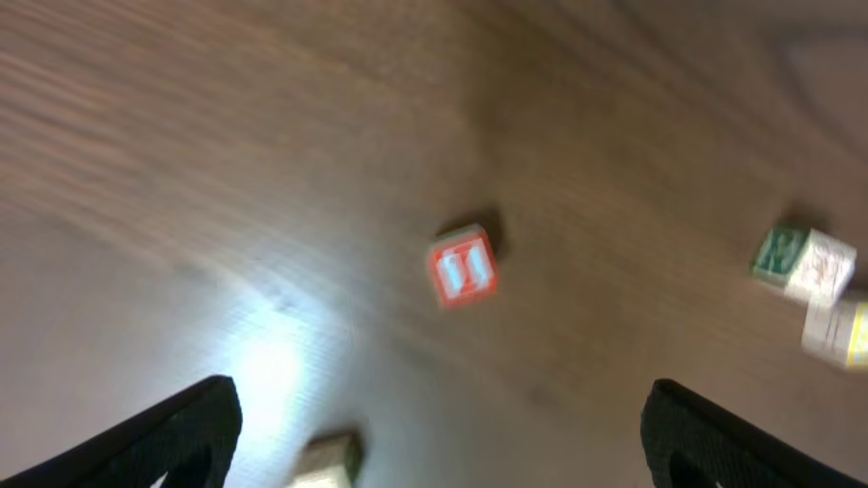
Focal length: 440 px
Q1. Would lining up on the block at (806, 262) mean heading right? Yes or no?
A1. Yes

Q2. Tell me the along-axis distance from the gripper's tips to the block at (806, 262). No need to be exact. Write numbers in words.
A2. Fourteen centimetres

